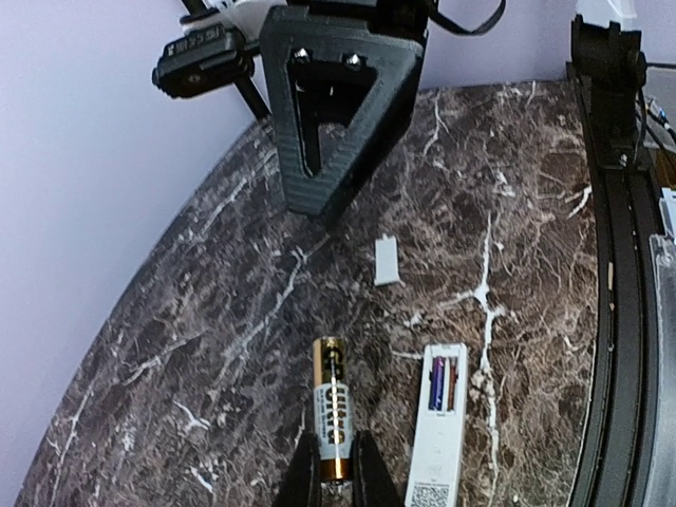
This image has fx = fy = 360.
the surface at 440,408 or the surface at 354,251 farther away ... the surface at 354,251
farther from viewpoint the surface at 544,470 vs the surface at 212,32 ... the surface at 544,470
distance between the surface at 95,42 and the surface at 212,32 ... 61.1cm
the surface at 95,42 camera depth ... 51.9cm
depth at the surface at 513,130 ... 43.5cm
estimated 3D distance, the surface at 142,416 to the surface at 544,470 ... 44.3cm
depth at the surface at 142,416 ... 39.1cm
